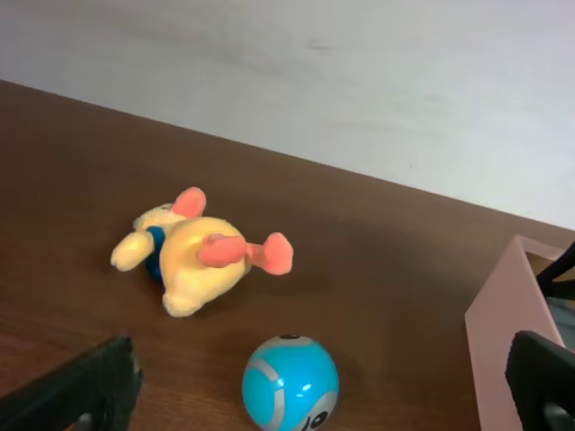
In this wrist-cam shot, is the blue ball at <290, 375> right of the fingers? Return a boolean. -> false
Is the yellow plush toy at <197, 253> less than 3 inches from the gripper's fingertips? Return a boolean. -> false
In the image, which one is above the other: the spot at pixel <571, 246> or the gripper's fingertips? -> the spot at pixel <571, 246>
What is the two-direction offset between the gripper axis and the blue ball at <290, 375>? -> left 2.0 centimeters, down 10.2 centimeters
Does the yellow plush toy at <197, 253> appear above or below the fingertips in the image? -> above
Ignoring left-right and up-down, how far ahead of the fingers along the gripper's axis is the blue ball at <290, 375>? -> approximately 8.4 centimeters
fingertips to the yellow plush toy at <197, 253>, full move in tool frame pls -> left 8.6 centimeters, down 6.3 centimeters, forward 14.9 centimeters
